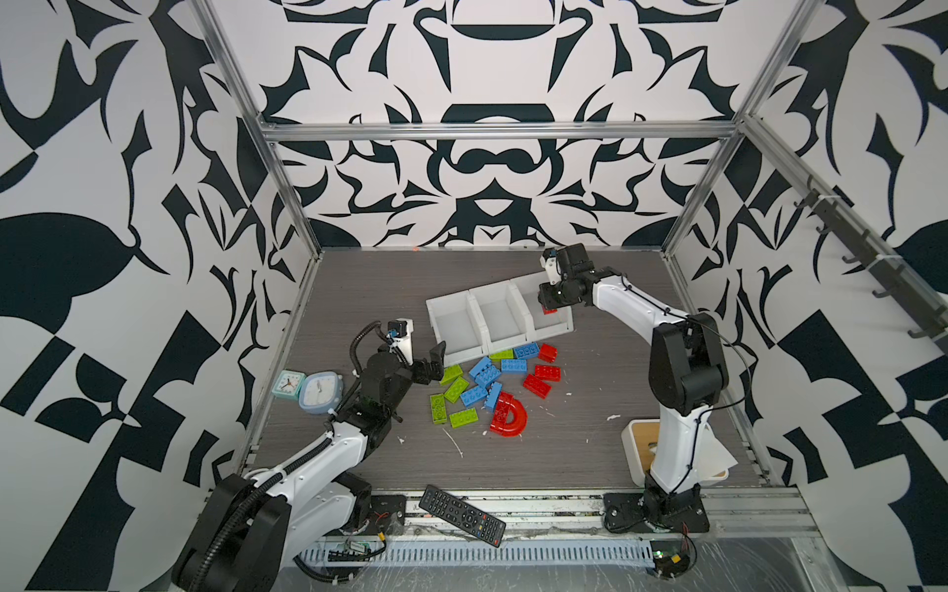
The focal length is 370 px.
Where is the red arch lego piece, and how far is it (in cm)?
(509, 418), 88.0 cm
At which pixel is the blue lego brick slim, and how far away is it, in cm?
(494, 388), 90.4 cm
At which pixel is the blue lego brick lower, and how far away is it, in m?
(470, 396), 0.898 m
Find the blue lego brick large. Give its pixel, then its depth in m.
(485, 372), 0.931 m
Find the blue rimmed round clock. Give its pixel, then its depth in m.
(320, 392), 0.892 m
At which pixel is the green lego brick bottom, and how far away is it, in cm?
(470, 416), 88.0 cm
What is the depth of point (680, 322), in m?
0.564
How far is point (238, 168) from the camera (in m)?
0.888
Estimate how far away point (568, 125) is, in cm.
97.5
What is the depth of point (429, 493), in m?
0.768
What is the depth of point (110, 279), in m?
0.572
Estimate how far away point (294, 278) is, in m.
1.159
